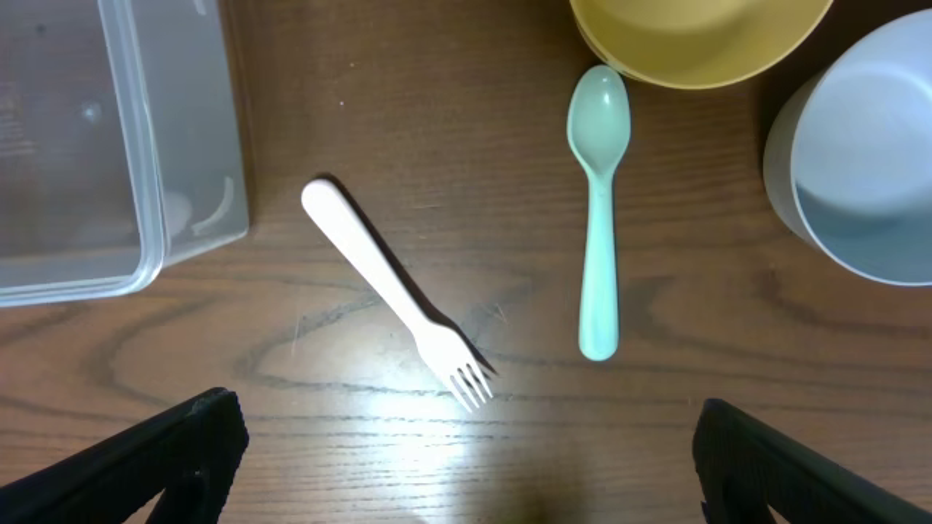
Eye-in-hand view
How much left-right adjustment before the fingers are lined up with the yellow bowl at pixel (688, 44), in cm? Right by 11.6 centimetres
How much left-right adjustment before the fingers are lined up with the white fork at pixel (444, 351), in cm? Left by 1.1 centimetres
How much left-right adjustment before the fingers are lined up with the mint green spoon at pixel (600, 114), in cm? Right by 7.2 centimetres
Question for the scene: gripper goes 14 centimetres ahead in its facing direction — is the yellow bowl still beyond it? Yes
how far up or down should you move the gripper, in its own frame, to line up on the yellow bowl, in cm? Up by 7.2 centimetres
Determine if the end effector, advanced 9 centimetres along its pointing direction, would still be short of the mint green spoon. Yes
